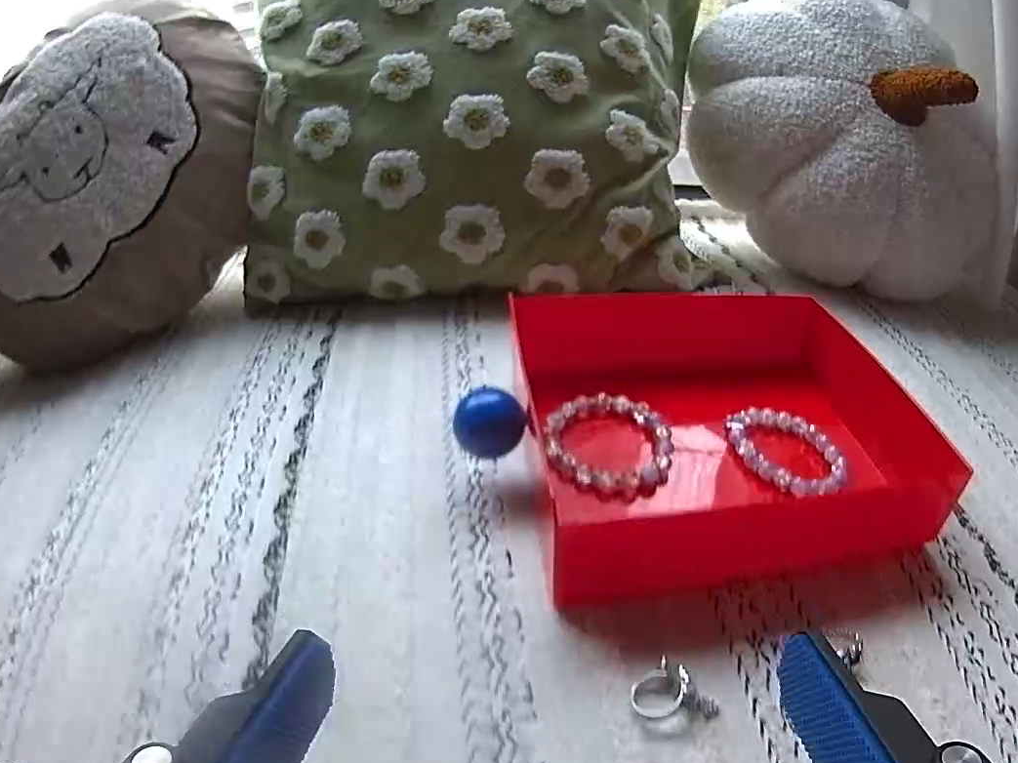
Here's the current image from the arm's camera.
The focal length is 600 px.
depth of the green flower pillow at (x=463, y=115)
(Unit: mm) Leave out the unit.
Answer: 372
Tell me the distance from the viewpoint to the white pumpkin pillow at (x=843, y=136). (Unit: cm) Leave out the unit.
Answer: 39.6
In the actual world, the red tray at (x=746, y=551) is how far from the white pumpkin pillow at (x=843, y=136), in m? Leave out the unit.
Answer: 0.388
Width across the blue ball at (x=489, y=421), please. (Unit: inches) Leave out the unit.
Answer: 1.3
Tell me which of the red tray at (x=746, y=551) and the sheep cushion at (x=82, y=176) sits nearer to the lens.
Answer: red tray
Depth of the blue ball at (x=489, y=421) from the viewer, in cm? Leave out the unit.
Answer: 26.8
